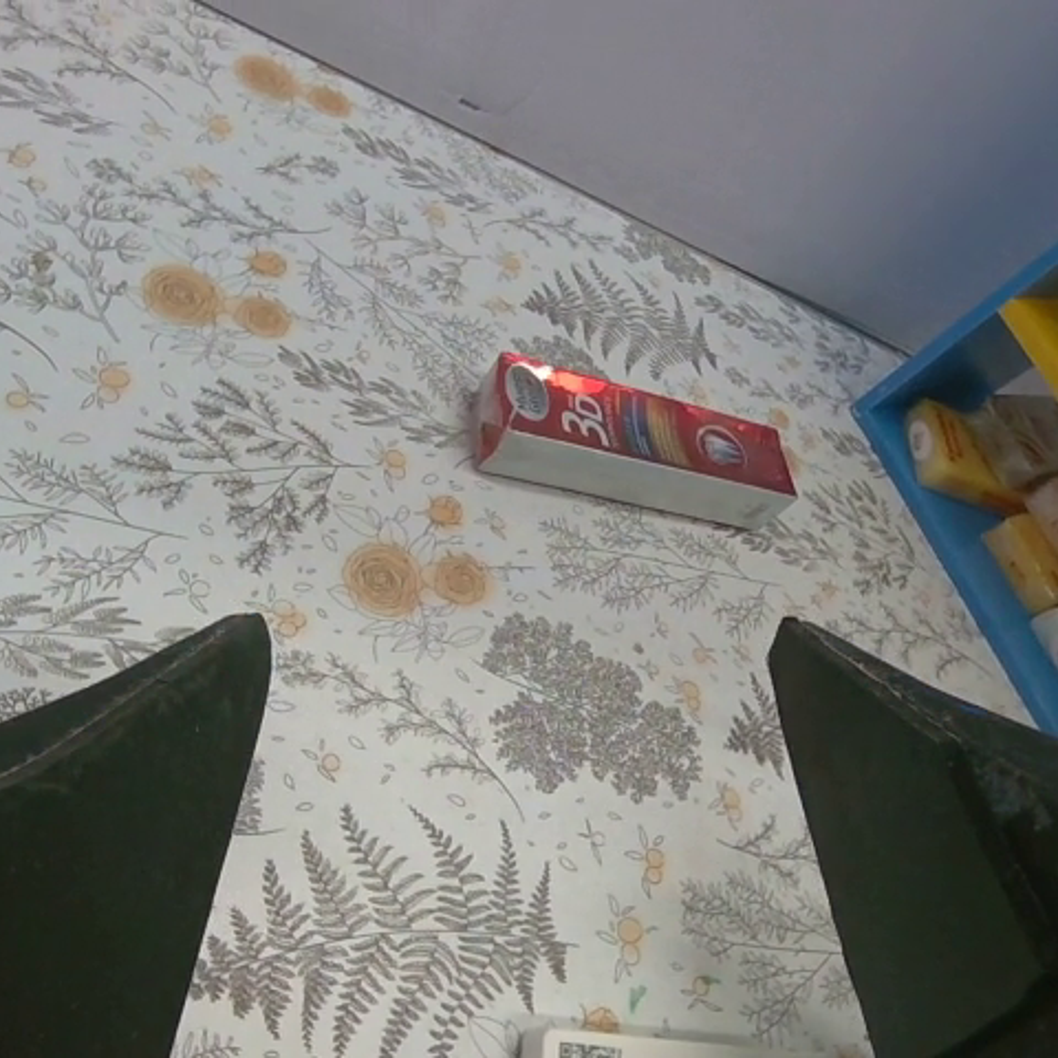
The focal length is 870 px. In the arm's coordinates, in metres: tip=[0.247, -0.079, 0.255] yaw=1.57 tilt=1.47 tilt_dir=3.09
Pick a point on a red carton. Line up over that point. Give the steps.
Red carton: pixel (558, 428)
Going straight down, the gripper lands at: (227, 888)
Offset right in the image: about 0.121 m
Offset up in the image: about 0.240 m
Image right, in the arm's axes = (cos(yaw), sin(yaw)) = (cos(1.57), sin(1.57)) = (0.001, 1.000)
Image up, in the arm's axes = (-sin(yaw), cos(yaw)) = (-1.000, 0.001)
Move = offset right * image right + offset up * image up = 0.121 * (0.001, 1.000) + 0.240 * (-1.000, 0.001) = (-0.240, 0.121) m
Goal = tip + move = (0.247, -0.079) + (-0.240, 0.121) = (0.007, 0.042) m
Distance to move = sqrt((-0.240)^2 + 0.121^2) = 0.269 m
Lined up before the move (within 0.02 m)? 0.269 >= 0.02, so no
